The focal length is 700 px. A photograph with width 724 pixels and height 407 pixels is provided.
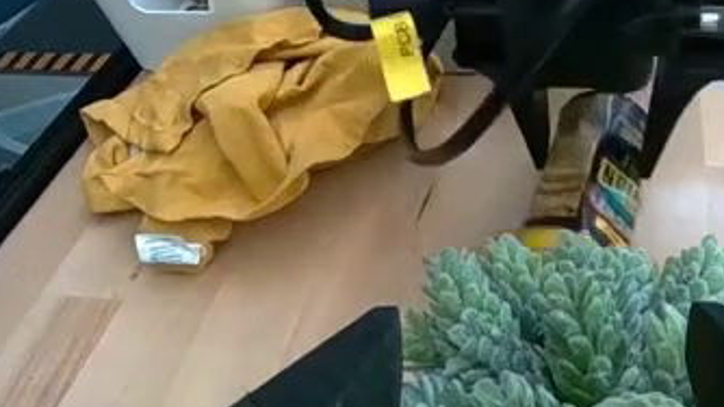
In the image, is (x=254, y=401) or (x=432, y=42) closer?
(x=254, y=401)

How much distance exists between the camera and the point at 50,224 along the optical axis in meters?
0.424

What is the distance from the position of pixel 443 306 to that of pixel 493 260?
30 mm

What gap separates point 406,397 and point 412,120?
0.241 meters

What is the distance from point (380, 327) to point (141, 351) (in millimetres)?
275

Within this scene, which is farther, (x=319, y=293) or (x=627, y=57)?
(x=319, y=293)

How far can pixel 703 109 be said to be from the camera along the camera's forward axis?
383mm

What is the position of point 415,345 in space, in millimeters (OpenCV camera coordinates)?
(14, 37, 184)

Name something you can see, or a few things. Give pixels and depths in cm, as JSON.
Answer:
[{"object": "plant", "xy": [573, 397], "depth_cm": 14.7}]

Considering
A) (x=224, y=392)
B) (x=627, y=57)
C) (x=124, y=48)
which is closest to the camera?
(x=627, y=57)

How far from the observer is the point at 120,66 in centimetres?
53.5

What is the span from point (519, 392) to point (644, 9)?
0.145 m

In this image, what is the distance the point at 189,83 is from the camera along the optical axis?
1.346 ft

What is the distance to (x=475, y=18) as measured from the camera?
10.56 inches

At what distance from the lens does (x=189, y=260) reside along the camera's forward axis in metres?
0.364

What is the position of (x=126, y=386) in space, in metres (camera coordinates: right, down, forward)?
(-0.103, 0.082, 0.333)

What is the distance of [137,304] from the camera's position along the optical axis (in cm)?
36.7

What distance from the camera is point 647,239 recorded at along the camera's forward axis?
32.8cm
